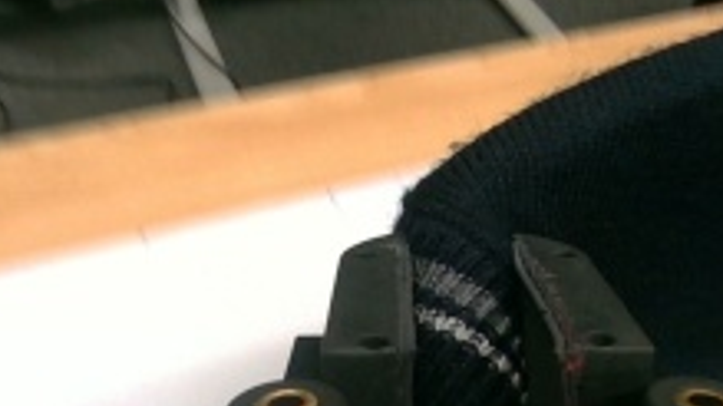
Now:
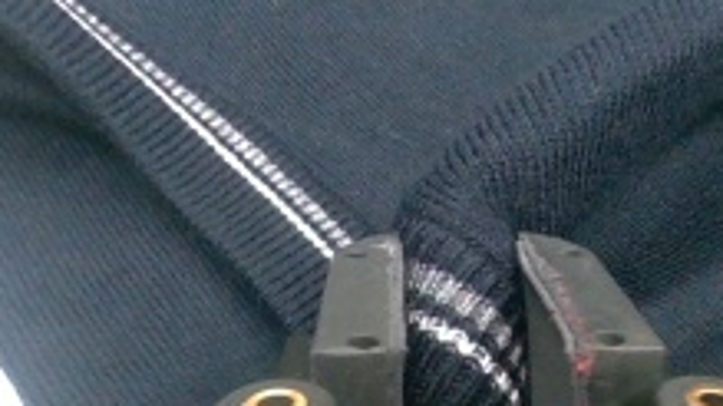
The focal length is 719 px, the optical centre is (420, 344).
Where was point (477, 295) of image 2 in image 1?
moved
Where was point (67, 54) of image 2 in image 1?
out of view
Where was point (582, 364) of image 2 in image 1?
moved
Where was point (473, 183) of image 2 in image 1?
moved
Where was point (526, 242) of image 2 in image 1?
moved
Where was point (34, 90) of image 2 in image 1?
out of view
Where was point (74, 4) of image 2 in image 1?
out of view
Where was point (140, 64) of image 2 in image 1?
out of view
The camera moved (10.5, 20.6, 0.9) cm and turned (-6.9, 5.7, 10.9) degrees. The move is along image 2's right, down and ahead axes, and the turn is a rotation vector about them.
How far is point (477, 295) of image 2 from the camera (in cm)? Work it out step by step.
Match in image 1: it moved, so can't triangulate
Estimated depth ≈ 11.1 cm
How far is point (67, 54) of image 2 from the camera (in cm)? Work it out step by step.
Match in image 1: out of view, so can't triangulate
Estimated depth ≈ 13.9 cm
